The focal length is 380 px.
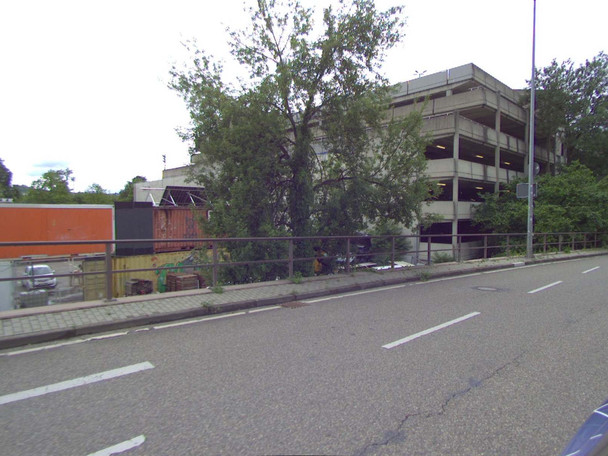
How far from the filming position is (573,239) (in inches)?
908

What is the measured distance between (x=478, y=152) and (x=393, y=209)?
86.4ft

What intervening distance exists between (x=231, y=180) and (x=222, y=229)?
1.38 metres

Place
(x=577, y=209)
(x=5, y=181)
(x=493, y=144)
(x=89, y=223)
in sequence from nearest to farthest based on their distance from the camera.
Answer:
(x=89, y=223), (x=577, y=209), (x=493, y=144), (x=5, y=181)

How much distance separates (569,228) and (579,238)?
917 mm

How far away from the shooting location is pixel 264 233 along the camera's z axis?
995 cm

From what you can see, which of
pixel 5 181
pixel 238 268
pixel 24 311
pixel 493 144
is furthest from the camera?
pixel 5 181

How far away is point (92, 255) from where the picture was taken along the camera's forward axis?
66.2ft

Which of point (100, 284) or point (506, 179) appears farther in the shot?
point (506, 179)

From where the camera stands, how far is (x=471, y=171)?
2701 centimetres

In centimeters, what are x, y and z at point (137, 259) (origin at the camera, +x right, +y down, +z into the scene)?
(-964, 174, 2182)

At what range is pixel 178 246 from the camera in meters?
23.5

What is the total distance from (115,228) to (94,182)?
202 feet

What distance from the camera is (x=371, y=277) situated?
9.92 metres

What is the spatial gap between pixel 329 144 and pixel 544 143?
42.1 m

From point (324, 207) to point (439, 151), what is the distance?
26613mm

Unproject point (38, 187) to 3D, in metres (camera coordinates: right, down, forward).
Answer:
(-47.10, -6.92, 66.82)

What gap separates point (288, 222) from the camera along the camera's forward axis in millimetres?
11564

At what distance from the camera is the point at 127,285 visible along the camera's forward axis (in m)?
20.2

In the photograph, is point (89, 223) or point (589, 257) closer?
point (589, 257)

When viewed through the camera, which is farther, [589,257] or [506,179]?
[506,179]

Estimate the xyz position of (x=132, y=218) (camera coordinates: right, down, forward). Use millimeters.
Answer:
(-9814, -510, 21511)

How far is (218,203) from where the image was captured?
9380 mm
